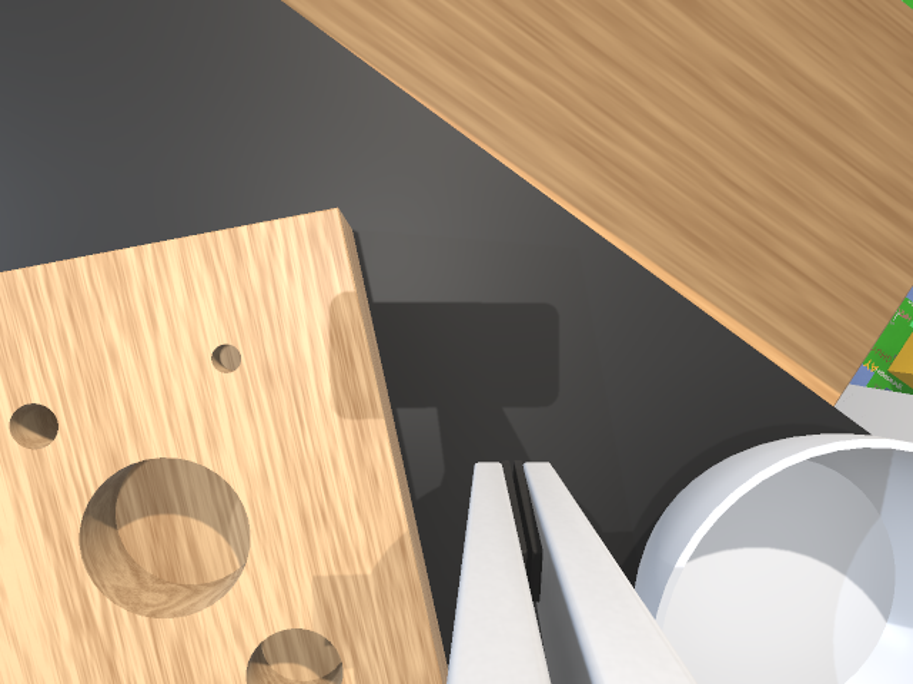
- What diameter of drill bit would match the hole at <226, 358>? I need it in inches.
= 0.3
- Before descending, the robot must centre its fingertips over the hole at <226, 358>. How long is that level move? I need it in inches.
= 2.7
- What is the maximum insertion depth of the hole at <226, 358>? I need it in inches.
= 0.3
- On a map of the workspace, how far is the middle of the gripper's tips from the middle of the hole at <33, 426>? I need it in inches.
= 4.7
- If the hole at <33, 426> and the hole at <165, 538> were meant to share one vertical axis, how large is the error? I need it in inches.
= 1.9
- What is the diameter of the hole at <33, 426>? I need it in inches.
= 0.5
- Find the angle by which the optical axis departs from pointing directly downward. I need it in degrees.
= 6
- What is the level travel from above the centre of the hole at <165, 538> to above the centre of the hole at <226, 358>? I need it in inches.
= 2.2
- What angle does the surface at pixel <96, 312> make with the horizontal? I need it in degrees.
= 0
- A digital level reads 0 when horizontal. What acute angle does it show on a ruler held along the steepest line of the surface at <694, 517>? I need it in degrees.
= 85
